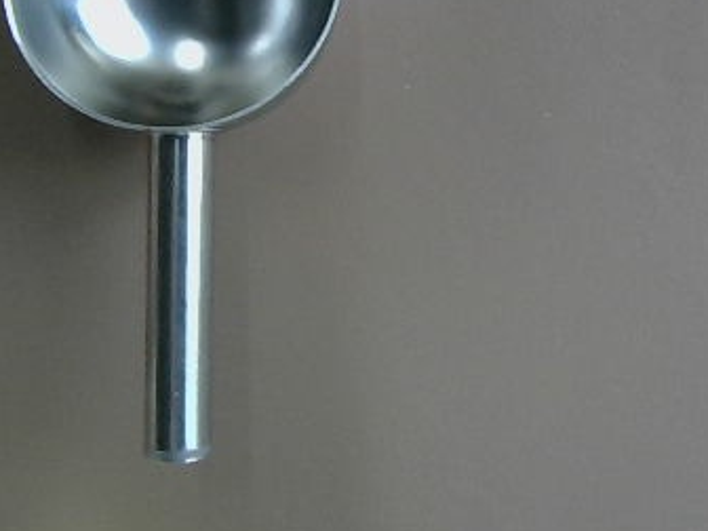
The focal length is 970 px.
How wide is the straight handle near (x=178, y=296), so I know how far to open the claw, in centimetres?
Maybe 1.7 cm.
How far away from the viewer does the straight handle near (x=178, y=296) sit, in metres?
Close to 0.283 m.
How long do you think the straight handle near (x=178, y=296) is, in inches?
I'd put the straight handle near (x=178, y=296) at 3.8 in.
